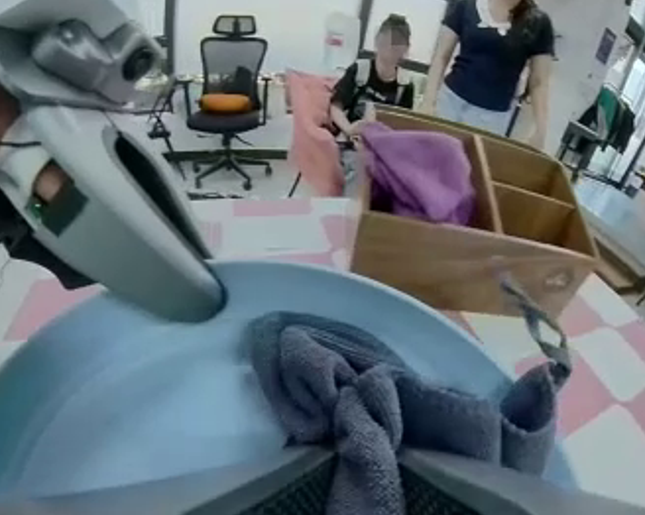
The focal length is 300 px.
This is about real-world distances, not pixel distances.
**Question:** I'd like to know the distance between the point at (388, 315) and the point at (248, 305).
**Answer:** 6 cm

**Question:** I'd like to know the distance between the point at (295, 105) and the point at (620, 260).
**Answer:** 269 cm

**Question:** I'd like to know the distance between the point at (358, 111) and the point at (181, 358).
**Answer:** 153 cm

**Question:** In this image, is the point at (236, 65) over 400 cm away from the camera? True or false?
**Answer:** false

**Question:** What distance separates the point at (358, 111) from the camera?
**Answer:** 143 cm

